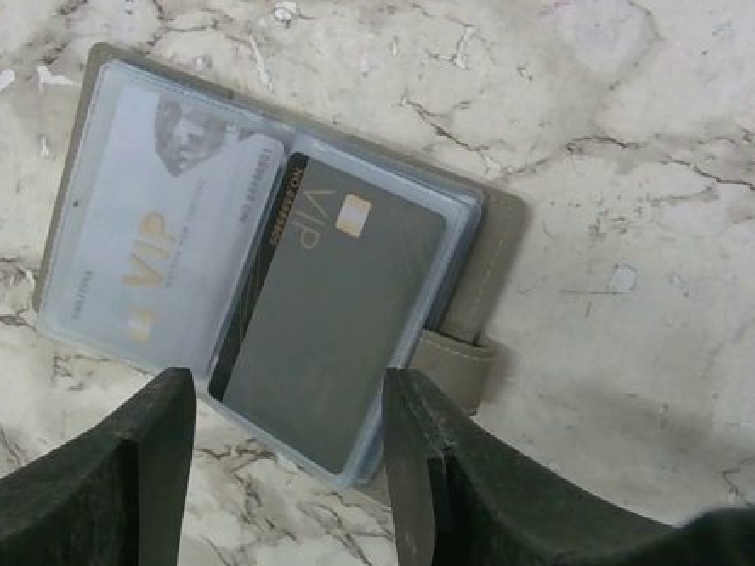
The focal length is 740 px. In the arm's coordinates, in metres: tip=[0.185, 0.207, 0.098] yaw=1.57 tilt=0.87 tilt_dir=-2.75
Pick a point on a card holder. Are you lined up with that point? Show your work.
Card holder: at (451, 354)
Where the gripper would land if lowered vertically: (397, 336)
Offset right in the picture ≈ 0.015 m
Offset up in the picture ≈ -0.005 m
Picture right, in the arm's axes = (cos(yaw), sin(yaw)) = (cos(1.57), sin(1.57)) = (0.001, 1.000)
Picture up, in the arm's axes = (-sin(yaw), cos(yaw)) = (-1.000, 0.001)
Move = offset right × picture right + offset up × picture up = 0.015 × (0.001, 1.000) + (-0.005) × (-1.000, 0.001) = (0.005, 0.015) m
New position = tip + move = (0.185, 0.207) + (0.005, 0.015) = (0.190, 0.222) m
Distance to move = √(0.005² + 0.015²) = 0.016 m
Lined up (within 0.02 m)? 0.016 < 0.02, so yes
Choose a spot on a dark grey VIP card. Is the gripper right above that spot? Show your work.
Dark grey VIP card: at (361, 237)
Where the gripper would land if lowered vertically: (397, 336)
Offset right in the picture ≈ -0.011 m
Offset up in the picture ≈ 0.028 m
Picture right, in the arm's axes = (cos(yaw), sin(yaw)) = (cos(1.57), sin(1.57)) = (0.001, 1.000)
Picture up, in the arm's axes = (-sin(yaw), cos(yaw)) = (-1.000, 0.001)
Move = offset right × picture right + offset up × picture up = -0.011 × (0.001, 1.000) + 0.028 × (-1.000, 0.001) = (-0.028, -0.011) m
New position = tip + move = (0.185, 0.207) + (-0.028, -0.011) = (0.157, 0.196) m
Distance to move = √((-0.028)² + (-0.011)²) = 0.030 m
Lined up (within 0.02 m)? 0.030 ≥ 0.02, so no
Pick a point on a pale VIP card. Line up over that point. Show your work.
Pale VIP card: at (189, 167)
Where the gripper would land if lowered vertically: (397, 336)
Offset right in the picture ≈ -0.068 m
Offset up in the picture ≈ 0.050 m
Picture right, in the arm's axes = (cos(yaw), sin(yaw)) = (cos(1.57), sin(1.57)) = (0.001, 1.000)
Picture up, in the arm's axes = (-sin(yaw), cos(yaw)) = (-1.000, 0.001)
Move = offset right × picture right + offset up × picture up = -0.068 × (0.001, 1.000) + 0.050 × (-1.000, 0.001) = (-0.050, -0.068) m
New position = tip + move = (0.185, 0.207) + (-0.050, -0.068) = (0.135, 0.139) m
Distance to move = √((-0.050)² + (-0.068)²) = 0.084 m
Lined up already (within 0.02 m)? 0.084 ≥ 0.02, so no
